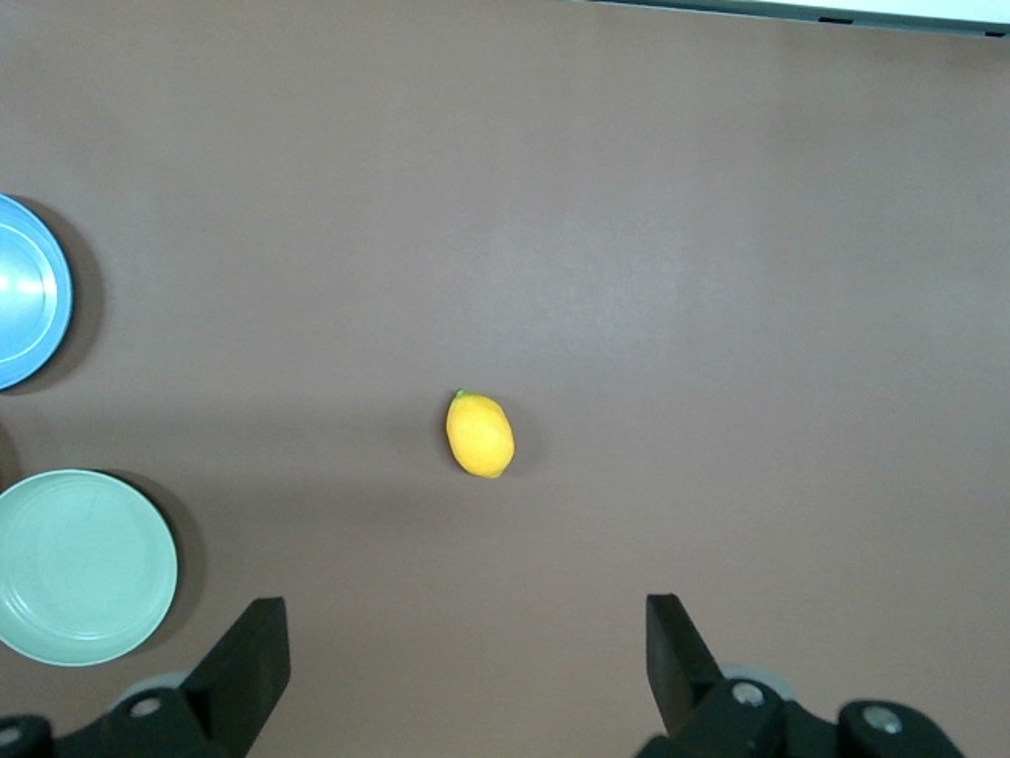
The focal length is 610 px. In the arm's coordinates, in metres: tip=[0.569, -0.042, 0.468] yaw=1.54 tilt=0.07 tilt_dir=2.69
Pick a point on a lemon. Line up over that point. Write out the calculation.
Lemon: at (478, 430)
Going straight down, the gripper lands at: (480, 423)
Offset right in the image: about -0.002 m
Offset up in the image: about -0.007 m
Image right, in the arm's axes = (cos(yaw), sin(yaw)) = (cos(1.54), sin(1.54)) = (0.031, 1.000)
Image up, in the arm's axes = (-sin(yaw), cos(yaw)) = (-1.000, 0.031)
Move = offset right * image right + offset up * image up = -0.002 * (0.031, 1.000) + (-0.007) * (-1.000, 0.031) = (0.007, -0.002) m
Target = tip + move = (0.569, -0.042) + (0.007, -0.002) = (0.576, -0.044) m
Length of the move = sqrt(0.007^2 + (-0.002)^2) = 0.007 m
Lined up to begin with (within 0.02 m)? 0.007 < 0.02, so yes
